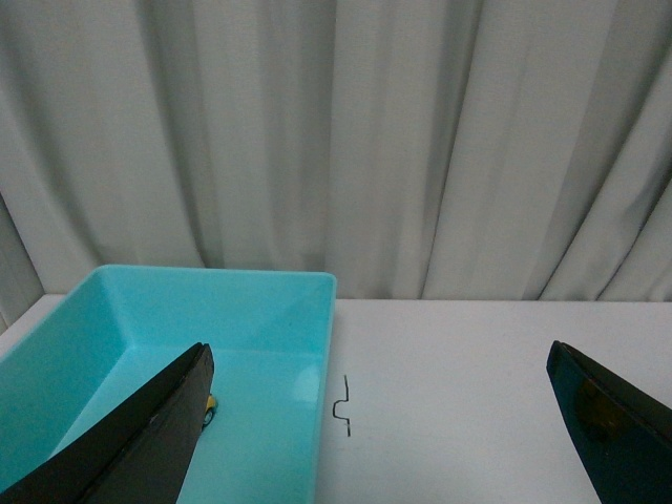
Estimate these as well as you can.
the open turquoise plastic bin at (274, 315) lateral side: left
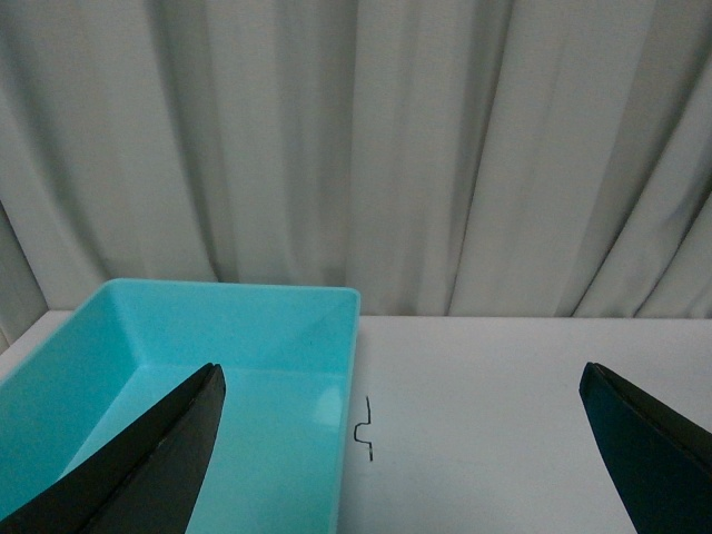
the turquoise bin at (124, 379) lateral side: left
